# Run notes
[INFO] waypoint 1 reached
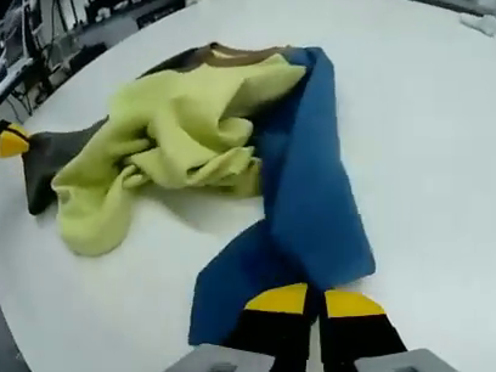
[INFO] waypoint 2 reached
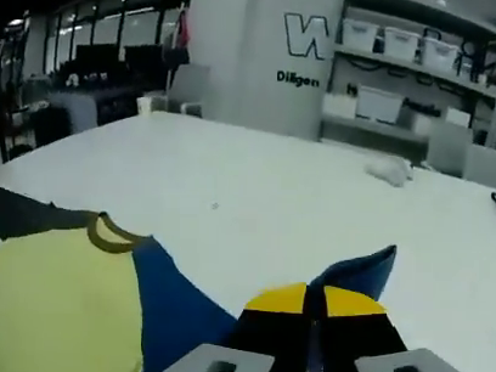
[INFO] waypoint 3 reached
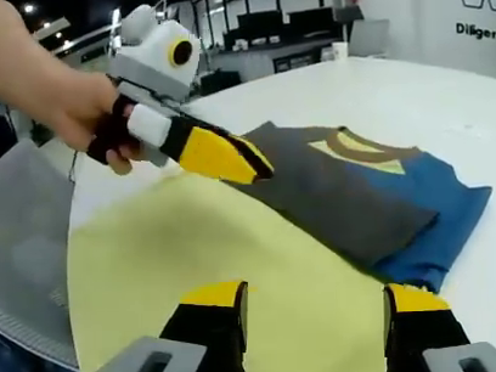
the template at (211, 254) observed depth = 23.3 cm
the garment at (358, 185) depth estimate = 25.6 cm
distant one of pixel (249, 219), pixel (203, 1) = Pixel (203, 1)
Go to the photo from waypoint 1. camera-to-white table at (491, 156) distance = 15.9 cm
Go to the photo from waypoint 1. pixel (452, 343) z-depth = 9.2 cm
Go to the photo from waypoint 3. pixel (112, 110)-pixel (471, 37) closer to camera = Pixel (112, 110)
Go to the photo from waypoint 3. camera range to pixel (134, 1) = 446.3 cm
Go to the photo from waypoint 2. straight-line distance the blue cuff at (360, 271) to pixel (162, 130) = 91.3 cm
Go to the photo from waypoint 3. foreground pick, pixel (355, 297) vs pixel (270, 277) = Pixel (355, 297)
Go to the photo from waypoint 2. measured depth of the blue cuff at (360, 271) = 12.5 cm
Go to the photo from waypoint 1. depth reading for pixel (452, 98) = 22.1 cm
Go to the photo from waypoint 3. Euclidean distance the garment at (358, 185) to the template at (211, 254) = 16.6 cm
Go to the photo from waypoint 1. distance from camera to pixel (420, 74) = 26.0 cm
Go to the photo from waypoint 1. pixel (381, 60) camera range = 29.7 cm
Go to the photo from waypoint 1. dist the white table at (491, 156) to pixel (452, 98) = 10.2 cm
